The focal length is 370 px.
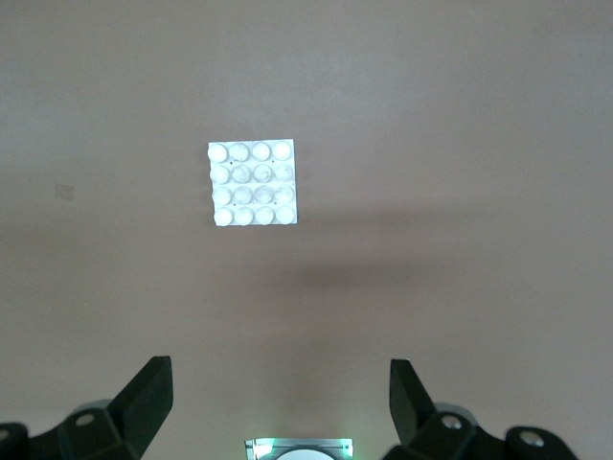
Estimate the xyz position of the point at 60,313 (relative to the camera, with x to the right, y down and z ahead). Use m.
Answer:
(-0.433, 0.144, 0.640)

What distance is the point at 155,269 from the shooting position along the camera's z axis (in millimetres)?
612

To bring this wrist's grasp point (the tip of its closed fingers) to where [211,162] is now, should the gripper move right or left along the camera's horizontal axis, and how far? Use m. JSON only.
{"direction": "left", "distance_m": 0.137}

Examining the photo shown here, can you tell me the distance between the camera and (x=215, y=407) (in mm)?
669

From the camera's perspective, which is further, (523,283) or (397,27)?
(523,283)

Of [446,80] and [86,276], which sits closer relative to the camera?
[446,80]

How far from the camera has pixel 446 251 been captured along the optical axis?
578mm

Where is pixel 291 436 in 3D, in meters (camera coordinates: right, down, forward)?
(-0.032, 0.376, 0.675)

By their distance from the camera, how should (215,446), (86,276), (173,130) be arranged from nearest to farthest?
(173,130) → (86,276) → (215,446)

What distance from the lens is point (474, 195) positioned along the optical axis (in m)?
0.555

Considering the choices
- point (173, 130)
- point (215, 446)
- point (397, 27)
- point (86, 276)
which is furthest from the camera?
point (215, 446)

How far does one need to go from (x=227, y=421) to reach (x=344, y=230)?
1.362 ft

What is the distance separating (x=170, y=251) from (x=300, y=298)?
225mm

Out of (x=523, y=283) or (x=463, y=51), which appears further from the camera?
(x=523, y=283)

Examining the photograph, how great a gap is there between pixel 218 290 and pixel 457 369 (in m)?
0.423

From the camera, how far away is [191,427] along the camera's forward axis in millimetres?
682

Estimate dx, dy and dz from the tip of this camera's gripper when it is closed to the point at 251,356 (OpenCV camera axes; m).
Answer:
(-0.089, 0.155, 0.476)

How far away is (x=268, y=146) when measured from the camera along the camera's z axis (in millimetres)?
550

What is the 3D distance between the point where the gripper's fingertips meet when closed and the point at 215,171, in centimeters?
43.7

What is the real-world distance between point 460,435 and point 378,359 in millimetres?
560

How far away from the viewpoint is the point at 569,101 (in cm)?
51.7

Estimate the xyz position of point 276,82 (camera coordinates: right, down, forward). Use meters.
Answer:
(-0.047, -0.215, 0.534)

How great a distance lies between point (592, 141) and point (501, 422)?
0.484 metres

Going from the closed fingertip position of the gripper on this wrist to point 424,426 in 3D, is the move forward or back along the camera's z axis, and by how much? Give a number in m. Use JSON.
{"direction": "back", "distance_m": 0.059}

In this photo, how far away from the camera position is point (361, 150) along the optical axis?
550 millimetres

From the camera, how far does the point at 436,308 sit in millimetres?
601

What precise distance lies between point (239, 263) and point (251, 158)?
0.169 metres
